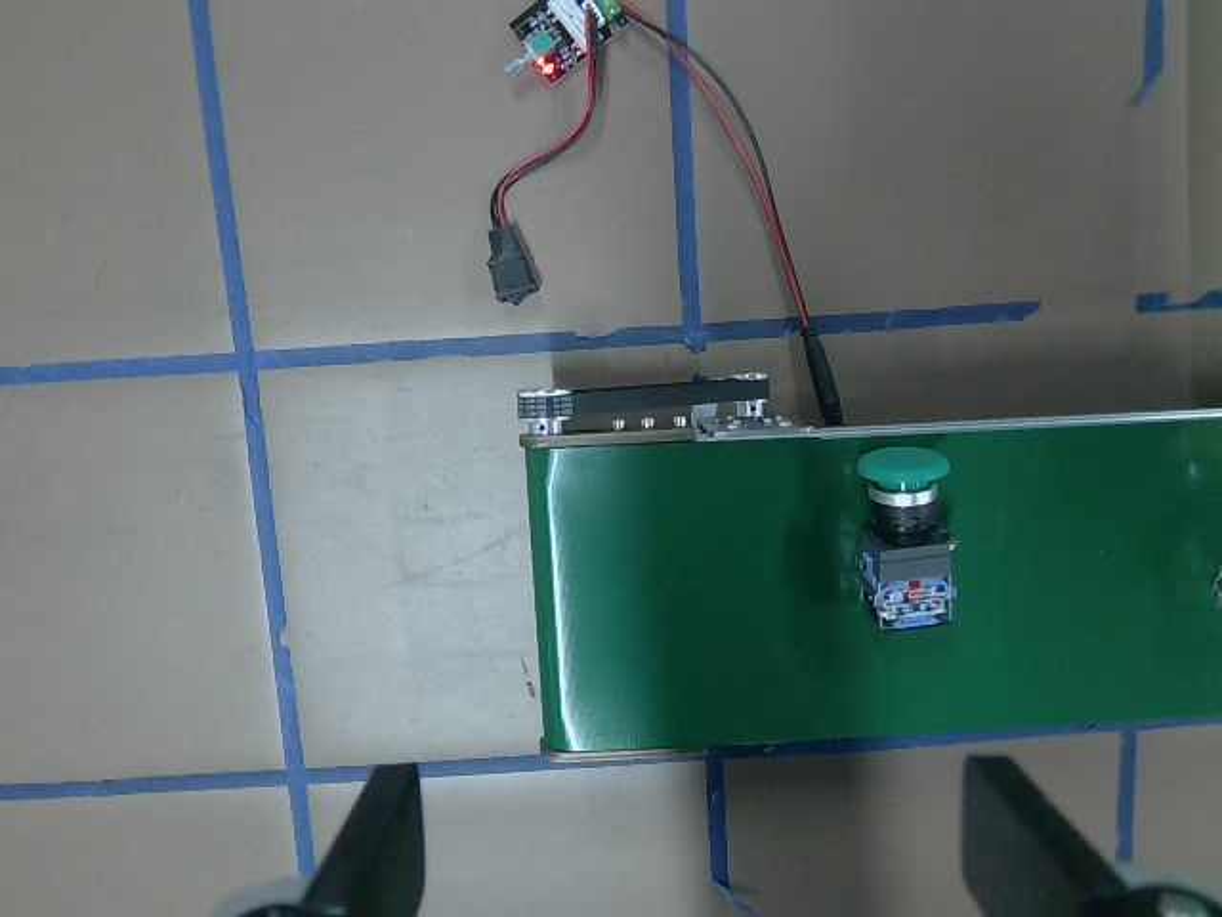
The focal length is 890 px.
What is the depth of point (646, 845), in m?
0.519
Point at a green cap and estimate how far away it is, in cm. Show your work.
Location: (902, 469)
Edge pixels: (858, 469), (948, 469)
Apparent span = 948 - 858 = 90 px
True span: about 3.8 cm
Distance = focal length * true span / apparent span = 890 * 3.8 / 90 = 37.6 cm
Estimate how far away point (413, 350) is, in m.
0.473
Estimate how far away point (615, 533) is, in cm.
41.4
